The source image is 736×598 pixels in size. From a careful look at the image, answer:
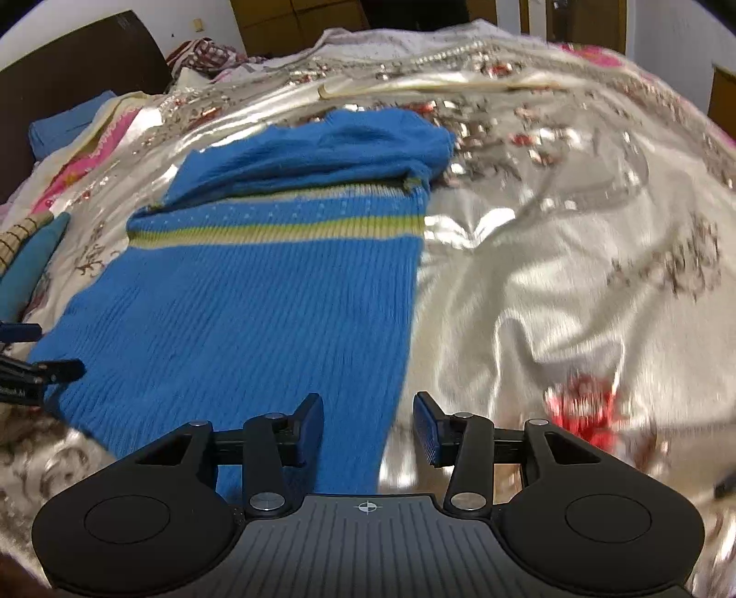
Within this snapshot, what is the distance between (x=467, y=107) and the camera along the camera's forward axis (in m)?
0.395

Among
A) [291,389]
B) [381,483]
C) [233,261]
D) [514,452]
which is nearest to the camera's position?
[514,452]

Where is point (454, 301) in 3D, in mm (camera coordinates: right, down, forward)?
(56, -11, 219)

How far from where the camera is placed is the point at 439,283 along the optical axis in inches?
9.09

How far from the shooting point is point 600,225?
223 millimetres

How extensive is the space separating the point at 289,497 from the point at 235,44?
8.549 ft

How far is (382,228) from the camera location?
0.254 m

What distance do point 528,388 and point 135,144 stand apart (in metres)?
0.985

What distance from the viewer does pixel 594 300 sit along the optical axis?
186 millimetres

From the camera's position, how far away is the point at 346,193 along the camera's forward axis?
296 millimetres

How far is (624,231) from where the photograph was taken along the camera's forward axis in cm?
21.5

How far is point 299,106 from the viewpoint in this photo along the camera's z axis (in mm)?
518

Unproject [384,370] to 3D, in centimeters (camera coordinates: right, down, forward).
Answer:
(0.8, 2.7, 17.8)

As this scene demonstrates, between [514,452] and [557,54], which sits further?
[557,54]

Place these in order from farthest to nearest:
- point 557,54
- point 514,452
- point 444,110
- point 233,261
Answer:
point 557,54, point 444,110, point 233,261, point 514,452

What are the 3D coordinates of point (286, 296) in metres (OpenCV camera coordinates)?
(-0.056, -0.014, 0.229)

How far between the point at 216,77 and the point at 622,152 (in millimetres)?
1213

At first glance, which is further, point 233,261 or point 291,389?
point 233,261

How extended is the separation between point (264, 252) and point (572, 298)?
22.6 centimetres

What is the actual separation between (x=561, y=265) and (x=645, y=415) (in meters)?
0.118

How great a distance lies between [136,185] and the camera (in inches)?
17.22

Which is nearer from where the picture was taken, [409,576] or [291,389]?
[409,576]

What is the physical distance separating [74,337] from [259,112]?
0.488 m
